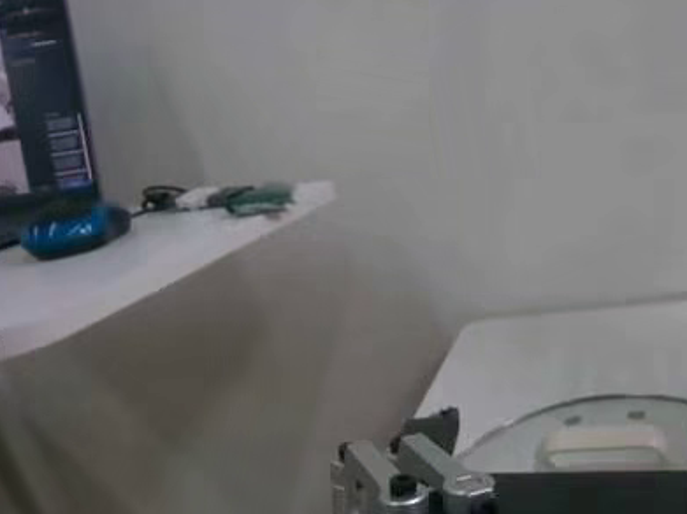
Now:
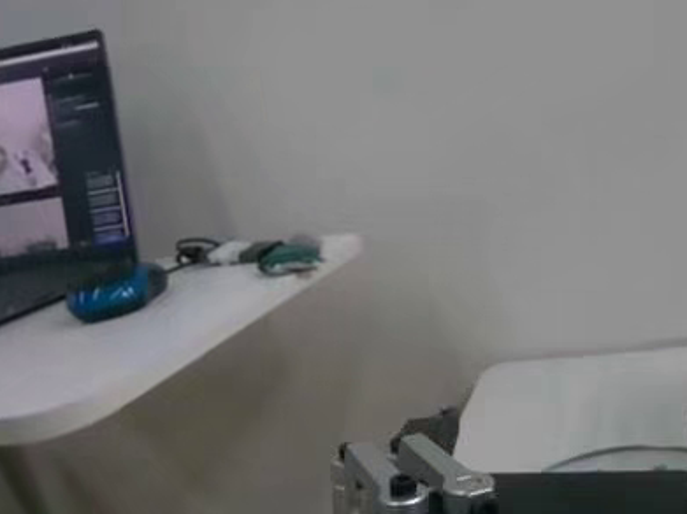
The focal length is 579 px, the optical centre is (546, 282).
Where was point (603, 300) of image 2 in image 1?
[585, 256]
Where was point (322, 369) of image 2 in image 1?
[299, 326]
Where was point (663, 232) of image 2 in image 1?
[646, 186]
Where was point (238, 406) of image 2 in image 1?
[213, 364]
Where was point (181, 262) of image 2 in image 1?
[147, 207]
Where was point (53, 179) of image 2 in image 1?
[10, 121]
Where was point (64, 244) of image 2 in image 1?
[24, 190]
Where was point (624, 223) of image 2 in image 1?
[607, 176]
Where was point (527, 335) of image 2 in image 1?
[508, 292]
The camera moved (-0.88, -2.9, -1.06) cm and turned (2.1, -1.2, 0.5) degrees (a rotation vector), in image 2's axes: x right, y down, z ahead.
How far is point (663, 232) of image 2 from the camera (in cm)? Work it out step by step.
Same point in image 1: (646, 186)
Lens distortion: small
Corrected for the turn = (646, 186) rotated by (-2.1, 1.2, -0.5) degrees = (657, 206)
Shift in y = 206 - 232 = -26 px
Pixels from centre = 206 - 282 = -76 px
Depth = (focal length * move down - pixels from centre * move ahead) / shift = (579 * (-2.9) - (-76) * (-1.06)) / (-26) = (-1679.1 - 80.56) / (-26) = -1759.66 / (-26) = 67.7 cm
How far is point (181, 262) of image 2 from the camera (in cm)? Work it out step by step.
Same point in image 1: (147, 207)
Lens distortion: small
Corrected for the turn = (147, 207) rotated by (-2.1, 1.2, -0.5) degrees = (166, 233)
Shift in y = 233 - 262 = -29 px
Pixels from centre = 233 - 282 = -49 px
Depth = (focal length * move down - pixels from centre * move ahead) / shift = (579 * (-2.9) - (-49) * (-1.06)) / (-29) = (-1679.1 - 51.94) / (-29) = -1731.04 / (-29) = 59.7 cm
